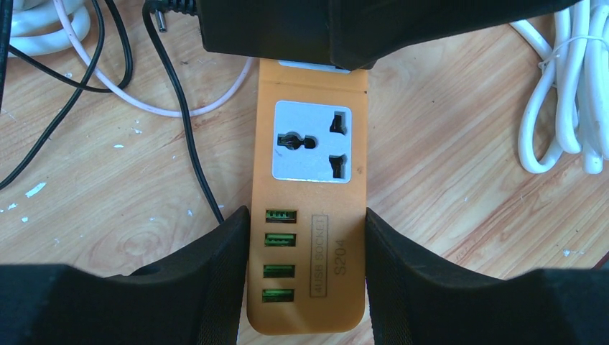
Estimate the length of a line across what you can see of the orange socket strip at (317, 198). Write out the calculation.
Actual size: about 4.8 cm
Endpoints: (251, 196), (365, 200)
Size in the image = sqrt((365 - 251)^2 + (200 - 196)^2) = 114 px
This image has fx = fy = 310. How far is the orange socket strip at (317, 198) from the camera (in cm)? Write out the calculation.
Distance = focal length * actual size / size in the image = 310 * 4.8 / 114 = 13.1 cm
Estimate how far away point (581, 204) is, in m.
0.20
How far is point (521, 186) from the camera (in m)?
0.19
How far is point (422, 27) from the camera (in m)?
0.09
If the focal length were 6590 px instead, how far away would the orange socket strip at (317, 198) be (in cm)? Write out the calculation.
Distance = focal length * actual size / size in the image = 6590 * 4.8 / 114 = 277.5 cm
